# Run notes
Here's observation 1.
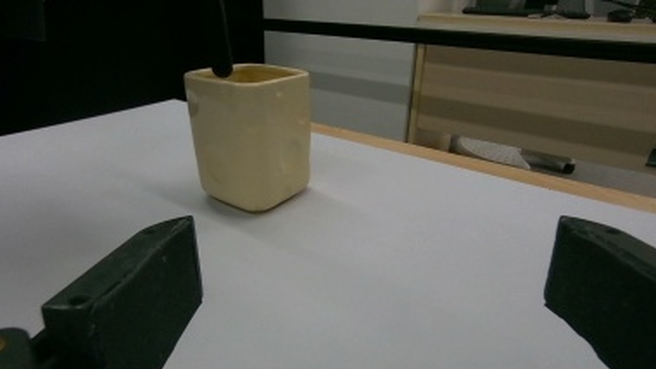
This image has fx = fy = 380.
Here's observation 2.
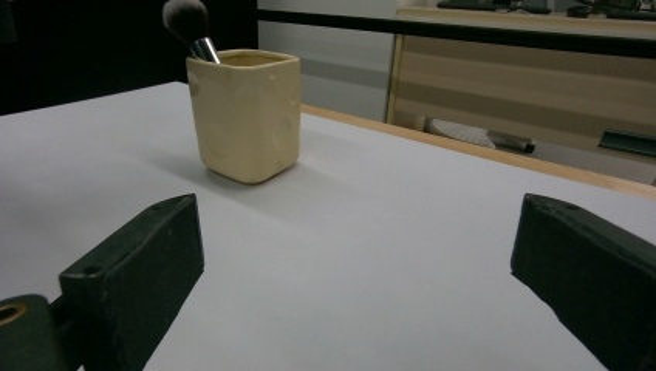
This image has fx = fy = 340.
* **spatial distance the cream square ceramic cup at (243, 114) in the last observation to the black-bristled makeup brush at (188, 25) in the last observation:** 0.090 m
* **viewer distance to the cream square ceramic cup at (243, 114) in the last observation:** 0.278 m
